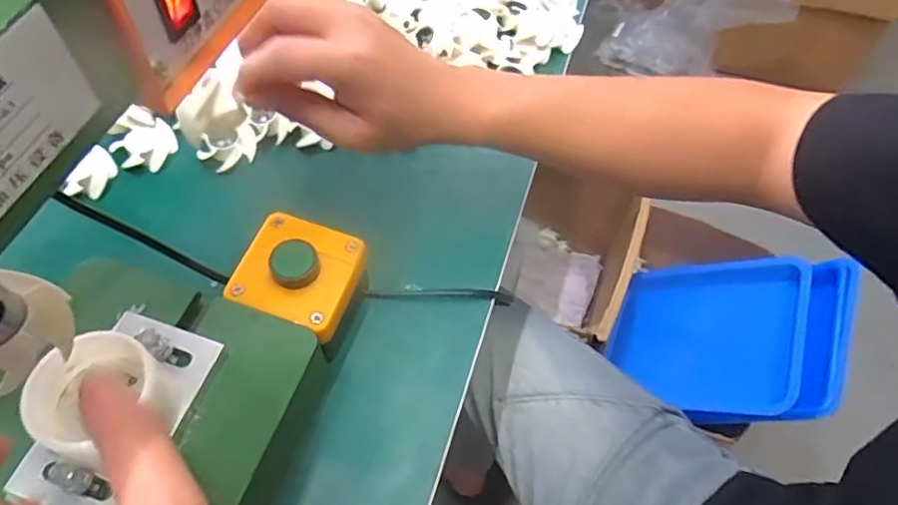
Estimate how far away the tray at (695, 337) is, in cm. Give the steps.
Endpoints: (606, 343), (804, 343)
True size ≈ 29.7 cm
Size in pixels = 804 − 606 = 198 px
Focal length ≈ 610 px
Distance = focal length × true size ÷ size in pixels = 610 × 29.7 ÷ 198 = 91.5 cm
